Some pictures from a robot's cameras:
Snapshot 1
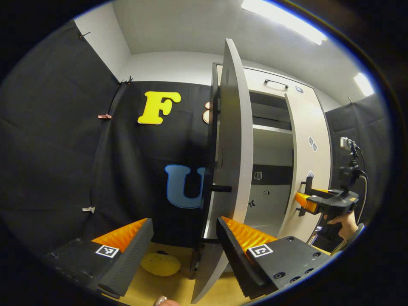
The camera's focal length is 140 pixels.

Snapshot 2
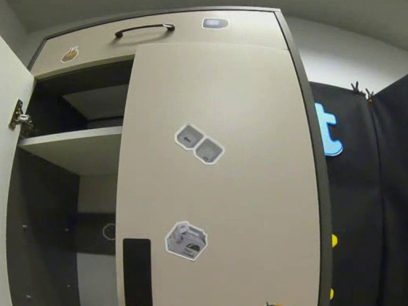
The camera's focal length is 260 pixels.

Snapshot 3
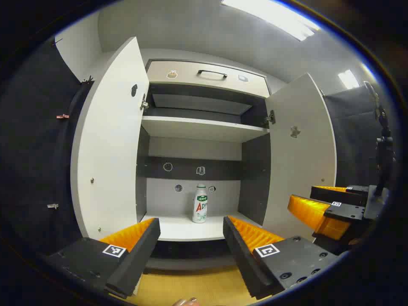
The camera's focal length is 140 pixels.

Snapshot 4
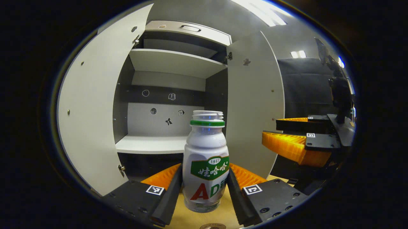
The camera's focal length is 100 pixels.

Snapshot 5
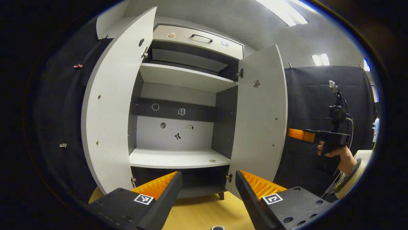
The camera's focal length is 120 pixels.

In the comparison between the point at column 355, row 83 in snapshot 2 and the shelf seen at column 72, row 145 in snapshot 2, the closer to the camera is the shelf seen at column 72, row 145 in snapshot 2.
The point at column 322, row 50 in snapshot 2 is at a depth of 1522 mm.
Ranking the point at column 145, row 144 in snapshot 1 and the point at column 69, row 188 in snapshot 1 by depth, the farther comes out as the point at column 145, row 144 in snapshot 1.
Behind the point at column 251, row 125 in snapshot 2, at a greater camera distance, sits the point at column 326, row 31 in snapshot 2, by 1338 mm.
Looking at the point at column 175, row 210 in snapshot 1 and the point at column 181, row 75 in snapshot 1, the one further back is the point at column 181, row 75 in snapshot 1.
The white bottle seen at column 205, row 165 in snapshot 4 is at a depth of 86 mm.
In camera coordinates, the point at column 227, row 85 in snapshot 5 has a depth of 599 mm.
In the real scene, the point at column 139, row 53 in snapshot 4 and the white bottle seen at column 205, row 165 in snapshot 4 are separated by 514 mm, point to point.
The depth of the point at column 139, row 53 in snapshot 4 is 303 mm.
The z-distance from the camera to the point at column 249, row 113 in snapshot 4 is 349 mm.
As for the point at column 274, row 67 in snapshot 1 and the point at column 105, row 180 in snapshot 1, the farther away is the point at column 274, row 67 in snapshot 1.
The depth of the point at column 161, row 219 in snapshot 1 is 779 mm.
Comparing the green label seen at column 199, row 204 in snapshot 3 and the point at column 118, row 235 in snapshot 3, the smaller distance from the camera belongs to the point at column 118, row 235 in snapshot 3.
